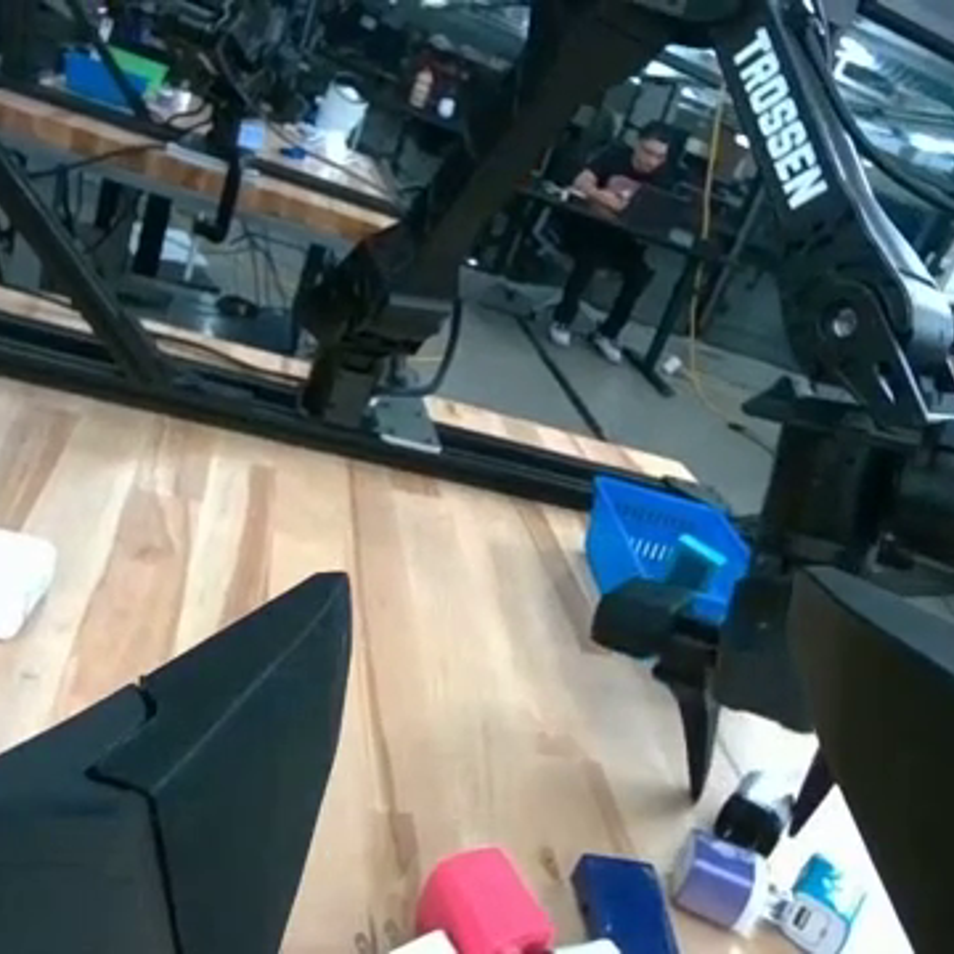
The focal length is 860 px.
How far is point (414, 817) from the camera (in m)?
0.379
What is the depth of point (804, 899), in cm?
38.4
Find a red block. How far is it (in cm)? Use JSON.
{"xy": [478, 904], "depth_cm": 31.2}
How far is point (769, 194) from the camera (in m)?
0.406
